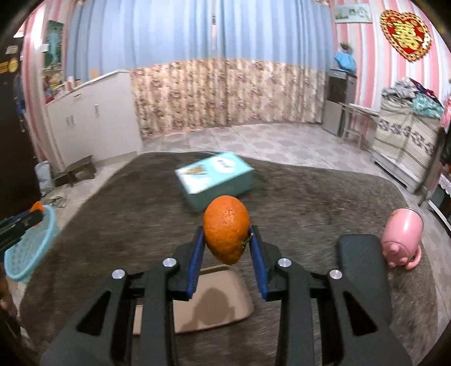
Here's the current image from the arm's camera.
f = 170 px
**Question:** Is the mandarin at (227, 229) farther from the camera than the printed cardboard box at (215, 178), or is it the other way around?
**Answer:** The printed cardboard box, it's more distant.

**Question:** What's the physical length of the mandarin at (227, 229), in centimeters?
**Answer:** Roughly 4.9 centimeters at its longest.

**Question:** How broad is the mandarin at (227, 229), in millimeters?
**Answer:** 32 millimeters, roughly.

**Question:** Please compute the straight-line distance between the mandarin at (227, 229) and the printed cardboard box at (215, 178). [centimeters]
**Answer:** It comes to 17.0 centimeters.

